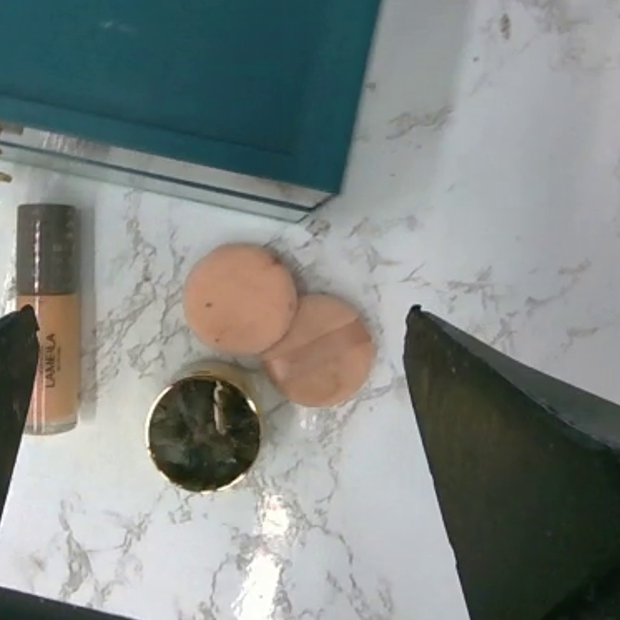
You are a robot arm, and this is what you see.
Would a rightward sideways sweep of the gripper, in the camera's view, be the direction that could clip the peach-tan tube?
[A] no [B] yes

A

Which side edge, left or right, would the peach-tan tube leave the frame through if it took the longest horizontal path out?
[A] left [B] right

B

